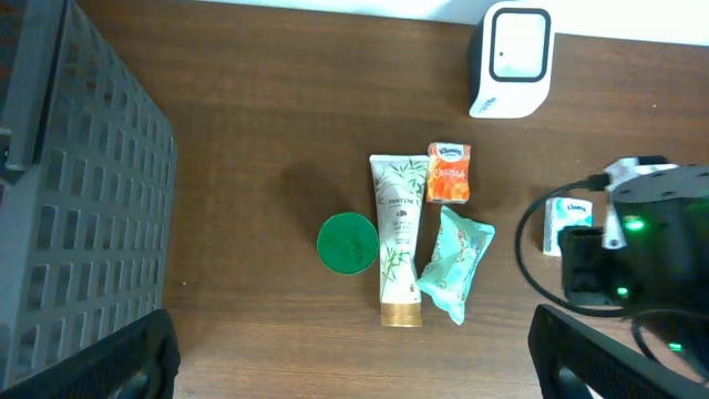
> Hit the white barcode scanner at pixel <511, 50> from its left side, as seen in the image: would it move toward the picture's middle?
no
> Sweeping left in the camera image, does the gripper travel toward or away from the white barcode scanner at pixel <511, 50>?
away from
